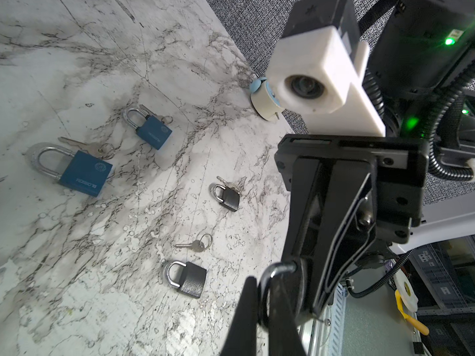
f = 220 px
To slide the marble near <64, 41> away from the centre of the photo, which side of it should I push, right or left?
right
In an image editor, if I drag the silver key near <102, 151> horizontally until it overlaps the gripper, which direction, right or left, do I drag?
right
